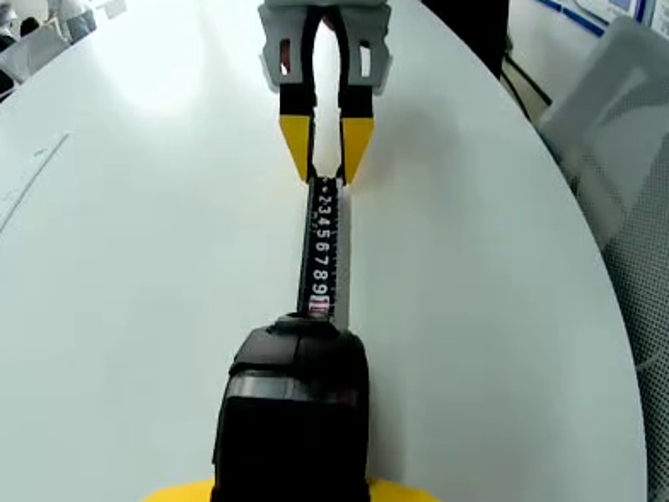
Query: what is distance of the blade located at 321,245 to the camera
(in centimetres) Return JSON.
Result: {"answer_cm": 22.3}
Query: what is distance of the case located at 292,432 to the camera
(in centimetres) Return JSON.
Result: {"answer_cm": 8.2}
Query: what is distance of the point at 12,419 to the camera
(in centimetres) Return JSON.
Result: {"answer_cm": 14.9}
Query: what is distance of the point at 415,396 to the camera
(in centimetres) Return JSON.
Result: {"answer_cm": 16.9}
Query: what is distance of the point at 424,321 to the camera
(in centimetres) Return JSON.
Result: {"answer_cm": 19.6}
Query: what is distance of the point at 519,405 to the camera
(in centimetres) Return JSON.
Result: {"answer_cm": 16.3}
